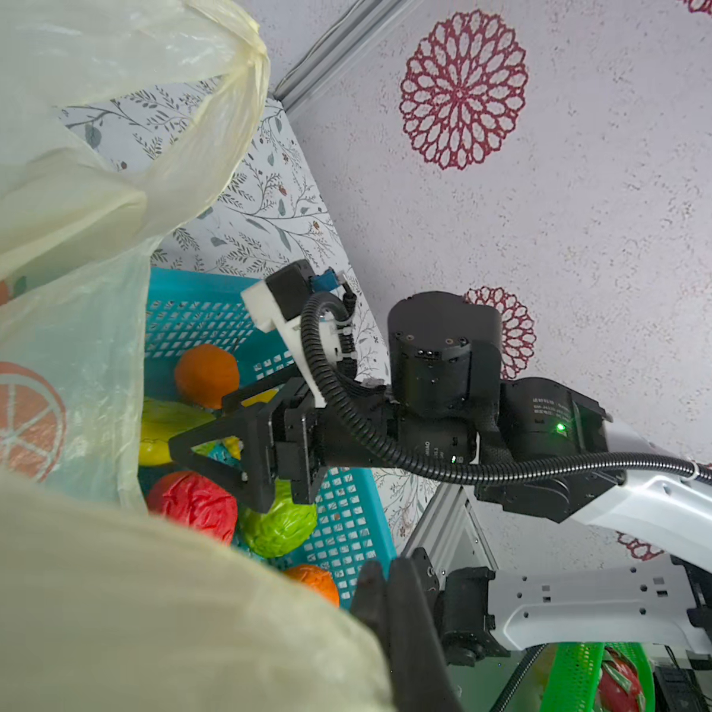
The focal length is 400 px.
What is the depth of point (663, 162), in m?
0.549
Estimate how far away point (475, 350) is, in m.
0.221
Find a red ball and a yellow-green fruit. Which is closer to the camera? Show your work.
Red ball: pixel (184, 495), depth ≈ 28.1 cm
Yellow-green fruit: pixel (279, 530), depth ≈ 34.6 cm
Compare the depths: 28.1 < 34.6
Closer to the camera: red ball
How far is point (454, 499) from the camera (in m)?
0.725
